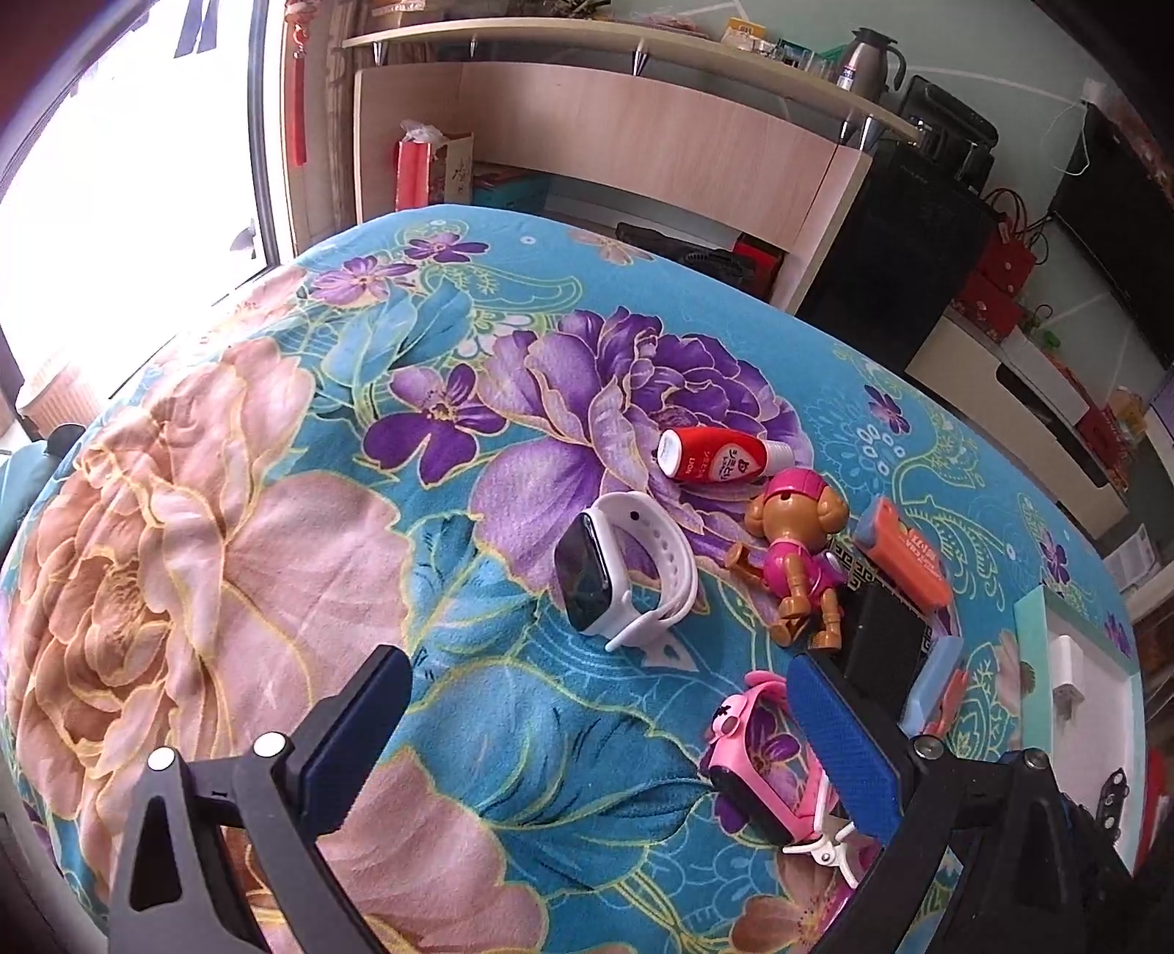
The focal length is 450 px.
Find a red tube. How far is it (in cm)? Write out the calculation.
Location: (715, 456)
Opposite edges: (724, 428), (724, 483)
Size in pixels = 483 − 428 = 55 px
Physical size ≈ 2.6 cm
Distance = focal length × physical size / size in pixels = 450 × 2.6 / 55 = 21.3 cm
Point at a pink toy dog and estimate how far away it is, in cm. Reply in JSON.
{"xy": [795, 557], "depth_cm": 16.8}
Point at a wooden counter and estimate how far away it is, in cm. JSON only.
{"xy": [624, 139], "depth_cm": 98.0}
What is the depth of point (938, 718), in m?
0.14
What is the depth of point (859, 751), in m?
0.07
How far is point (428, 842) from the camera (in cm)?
10.7
